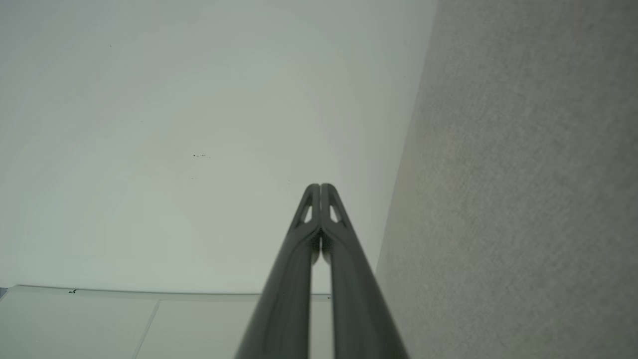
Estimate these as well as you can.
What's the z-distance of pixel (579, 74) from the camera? It's about 4.6 inches away.
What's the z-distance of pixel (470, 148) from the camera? It's about 8.0 inches away.
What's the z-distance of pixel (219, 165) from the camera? It's about 26.3 inches away.
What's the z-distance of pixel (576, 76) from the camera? It's about 4.7 inches away.
